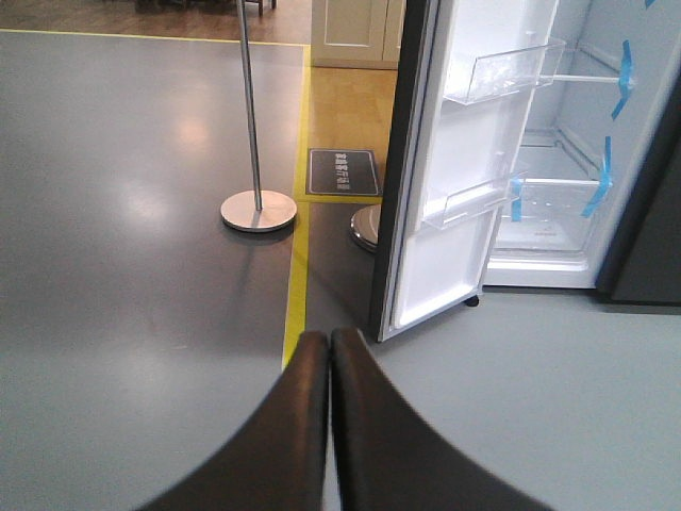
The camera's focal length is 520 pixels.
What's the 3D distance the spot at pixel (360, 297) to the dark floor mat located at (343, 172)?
It's about 824 millimeters.
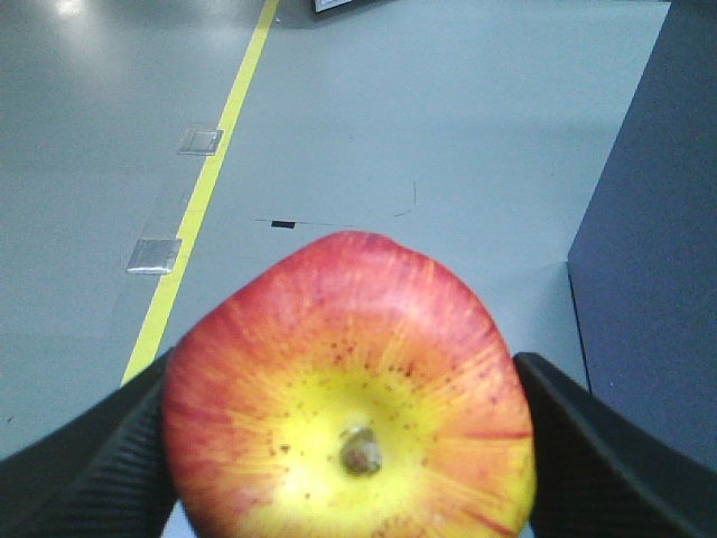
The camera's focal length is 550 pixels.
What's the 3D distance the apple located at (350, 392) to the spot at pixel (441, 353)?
It's about 18 millimeters.
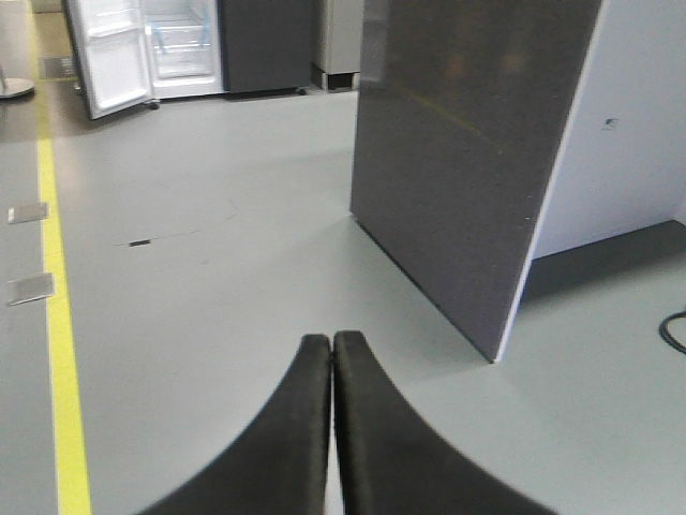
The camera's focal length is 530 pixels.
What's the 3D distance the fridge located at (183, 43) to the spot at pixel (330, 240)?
It's about 1542 millimeters.
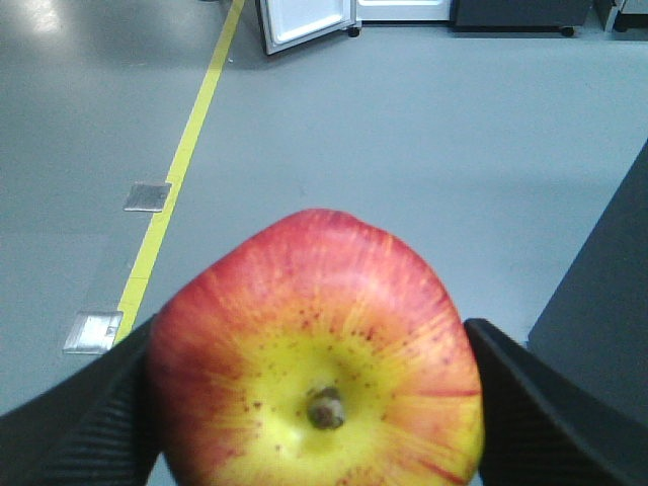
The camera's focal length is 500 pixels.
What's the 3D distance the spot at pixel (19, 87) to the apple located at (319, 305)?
It's about 2233 millimeters.
